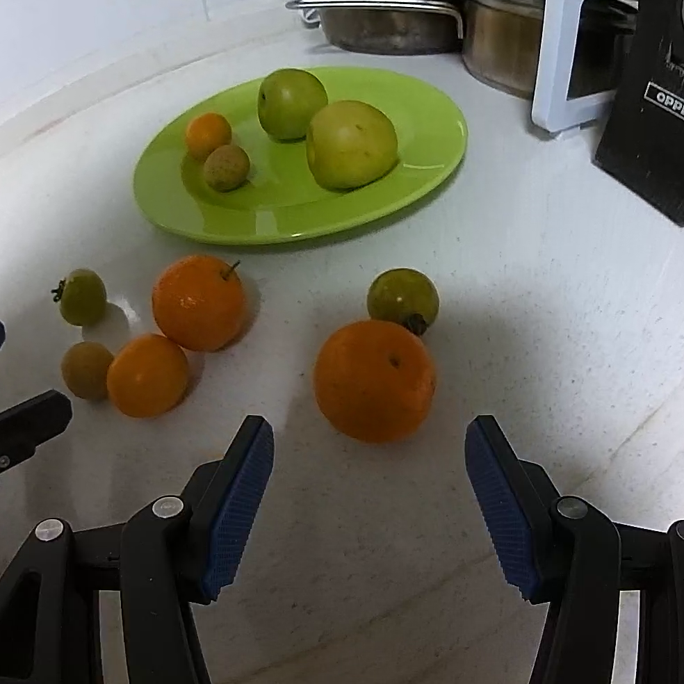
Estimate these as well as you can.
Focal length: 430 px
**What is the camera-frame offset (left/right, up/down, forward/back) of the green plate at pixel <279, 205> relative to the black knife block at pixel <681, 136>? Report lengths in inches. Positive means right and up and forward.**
(-9.2, -1.7, 1.7)

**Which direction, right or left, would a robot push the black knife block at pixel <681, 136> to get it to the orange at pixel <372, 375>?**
left

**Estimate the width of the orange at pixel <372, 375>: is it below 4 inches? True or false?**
true

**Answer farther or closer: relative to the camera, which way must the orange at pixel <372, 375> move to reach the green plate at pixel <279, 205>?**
farther

